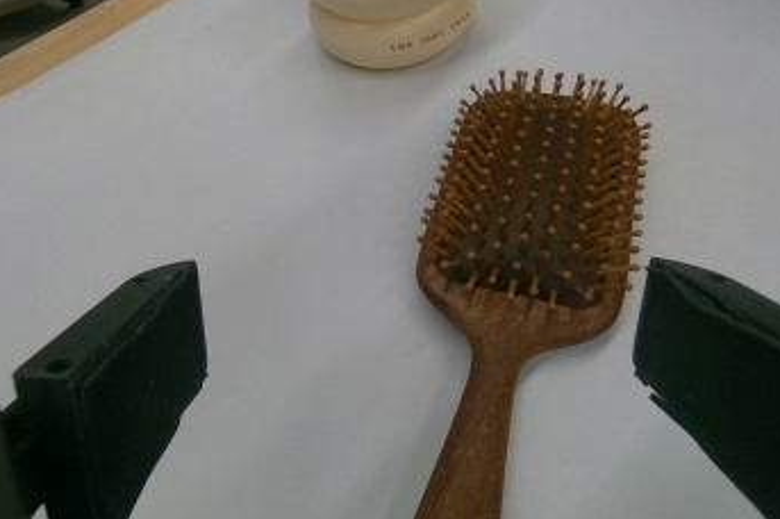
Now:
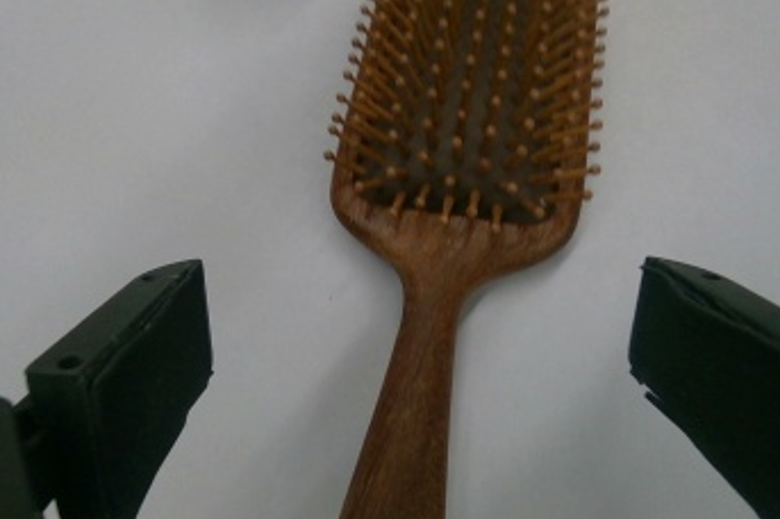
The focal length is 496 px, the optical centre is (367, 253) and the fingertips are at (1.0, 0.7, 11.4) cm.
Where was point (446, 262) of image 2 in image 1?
[509, 331]
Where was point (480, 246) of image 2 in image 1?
[538, 322]
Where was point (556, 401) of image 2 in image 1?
[598, 460]
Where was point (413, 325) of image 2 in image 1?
[479, 380]
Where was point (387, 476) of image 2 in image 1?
[452, 502]
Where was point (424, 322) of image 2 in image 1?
[488, 377]
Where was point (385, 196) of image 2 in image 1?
[461, 276]
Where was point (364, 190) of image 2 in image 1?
[447, 267]
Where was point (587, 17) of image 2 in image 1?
[631, 150]
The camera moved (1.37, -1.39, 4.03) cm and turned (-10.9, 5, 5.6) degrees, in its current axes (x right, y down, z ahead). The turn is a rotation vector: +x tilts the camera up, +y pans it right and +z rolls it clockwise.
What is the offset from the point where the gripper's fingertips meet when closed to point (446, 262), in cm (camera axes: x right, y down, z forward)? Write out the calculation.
Match in image 1: (509, 331)
Lens distortion: small
Corrected for the turn = (509, 331) rotated by (10.9, -5, -5.6) degrees = (464, 224)
Parallax in y = 224 - 262 = -38 px
Pixels from centre = 224 - 253 = -29 px
Depth = (focal length × move down - pixels from centre × move ahead) / parallax = (496 × (-1.39) - (-29) × 4.03) / (-38) = (-689.44 - (-116.87)) / (-38) = -572.57 / (-38) = 15.1 cm
Right of the camera = (x - centre x) × depth / focal length = (446 - 367) × 15.1 / 496 = 2.4 cm
Down from the camera = (y - centre y) × depth / focal length = (262 - 253) × 15.1 / 496 = 0.3 cm
Offset = (right, down, depth) - fingertips = (2.4, 0.3, 15.1) - (1.0, 0.7, 11.4) = (1.4, -0.4, 3.7) cm
Would closing now pinch that exact spot? no
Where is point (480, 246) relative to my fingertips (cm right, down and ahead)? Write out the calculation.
Match in image 1: (538, 322)
Lens distortion: small
Corrected for the turn = (538, 322) rotated by (10.9, -5, -5.6) degrees = (491, 212)
Parallax in y = 212 - 246 = -34 px
Pixels from centre = 212 - 253 = -41 px
Depth = (focal length × move down - pixels from centre × move ahead) / parallax = (496 × (-1.39) - (-41) × 4.03) / (-34) = (-689.44 - (-165.23)) / (-34) = -524.21 / (-34) = 15.4 cm
Right of the camera = (x - centre x) × depth / focal length = (480 - 367) × 15.4 / 496 = 3.5 cm
Down from the camera = (y - centre y) × depth / focal length = (246 - 253) × 15.4 / 496 = -0.2 cm
Offset = (right, down, depth) - fingertips = (3.5, -0.2, 15.4) - (1.0, 0.7, 11.4) = (2.5, -0.9, 4.0) cm
Would closing now pinch that exact spot? no
